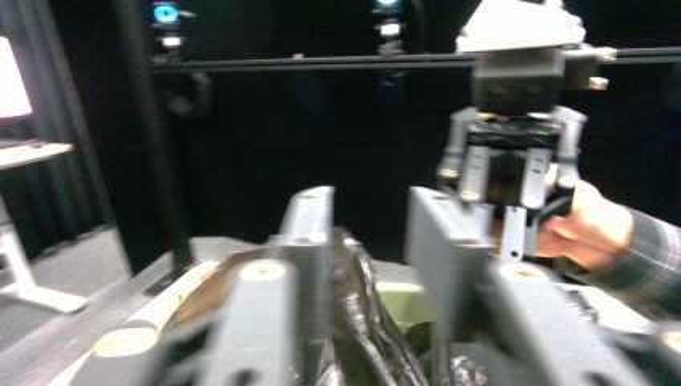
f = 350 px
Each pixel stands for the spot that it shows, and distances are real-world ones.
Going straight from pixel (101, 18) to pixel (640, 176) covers 1.97 m.
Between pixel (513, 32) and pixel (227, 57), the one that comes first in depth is pixel (513, 32).
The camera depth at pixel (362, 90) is 1.30 m.
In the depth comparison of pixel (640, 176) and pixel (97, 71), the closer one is pixel (640, 176).
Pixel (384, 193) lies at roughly 1.42 m from the camera.
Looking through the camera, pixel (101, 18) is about 1.30 m away.
